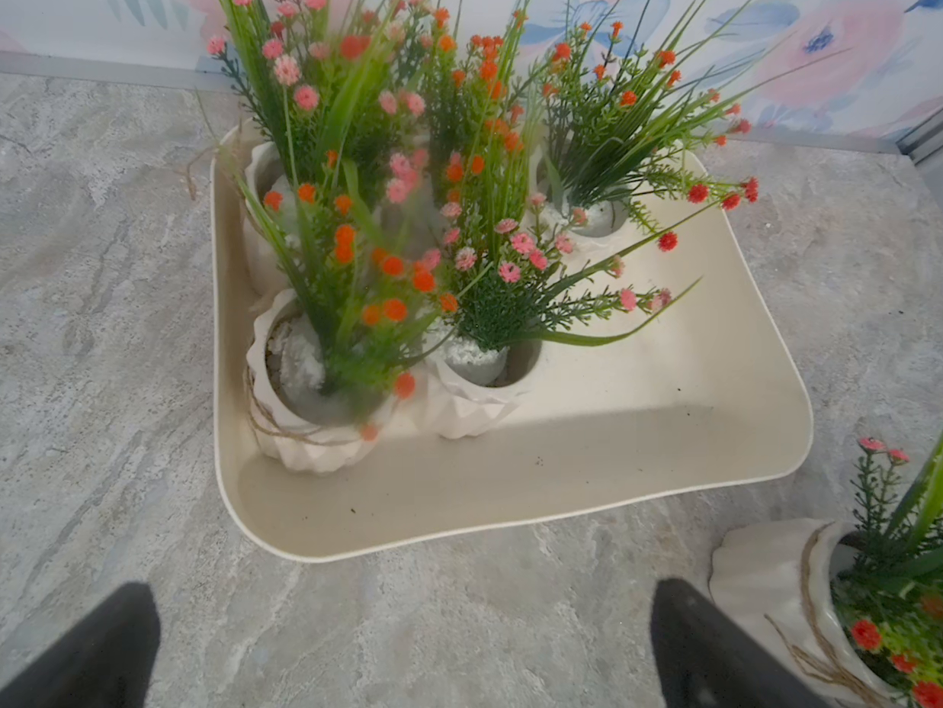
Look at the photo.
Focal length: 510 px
How far is the cream storage box @ (671, 432) from the end effector fingertips? Use m.
Answer: ~0.353 m
